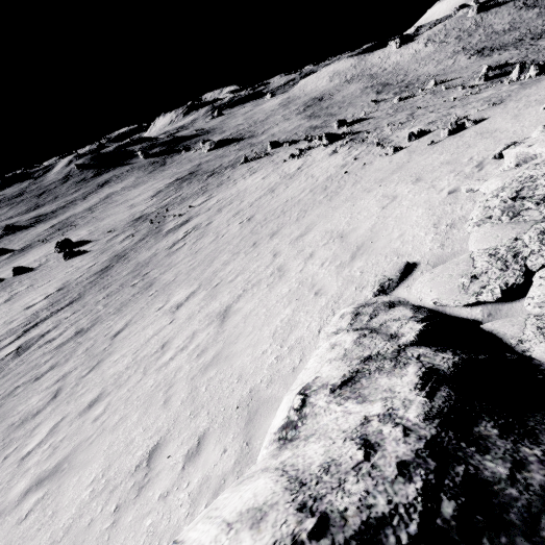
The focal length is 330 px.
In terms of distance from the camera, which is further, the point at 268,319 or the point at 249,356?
the point at 268,319

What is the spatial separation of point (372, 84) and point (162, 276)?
255ft

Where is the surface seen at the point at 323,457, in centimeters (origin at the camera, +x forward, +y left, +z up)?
(273, -41, -145)

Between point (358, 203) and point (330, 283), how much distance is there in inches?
187

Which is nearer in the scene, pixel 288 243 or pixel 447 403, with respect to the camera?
pixel 447 403

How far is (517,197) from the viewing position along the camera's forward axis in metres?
5.48

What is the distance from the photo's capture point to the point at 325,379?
150 inches

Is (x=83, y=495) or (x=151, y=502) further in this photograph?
(x=83, y=495)

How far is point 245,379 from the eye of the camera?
6916 millimetres

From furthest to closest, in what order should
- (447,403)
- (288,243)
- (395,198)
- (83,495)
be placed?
(288,243)
(395,198)
(83,495)
(447,403)

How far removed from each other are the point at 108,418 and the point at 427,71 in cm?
7764

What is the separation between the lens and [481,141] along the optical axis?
32.7 ft

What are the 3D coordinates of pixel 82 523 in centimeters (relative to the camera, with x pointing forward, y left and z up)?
(621, 318, -422)

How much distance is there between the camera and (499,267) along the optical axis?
4.58 metres

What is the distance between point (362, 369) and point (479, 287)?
2325mm

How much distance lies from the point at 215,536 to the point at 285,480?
0.56 metres

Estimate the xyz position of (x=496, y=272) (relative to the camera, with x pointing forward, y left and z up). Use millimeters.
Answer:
(4569, -3207, 8)

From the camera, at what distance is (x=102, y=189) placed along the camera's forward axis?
79450 mm

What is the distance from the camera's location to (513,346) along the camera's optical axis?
3.70 metres

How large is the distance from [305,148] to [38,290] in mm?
26109

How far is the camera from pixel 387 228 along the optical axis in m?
8.48

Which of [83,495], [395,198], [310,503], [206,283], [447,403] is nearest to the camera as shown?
[310,503]

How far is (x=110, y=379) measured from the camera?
34.3ft
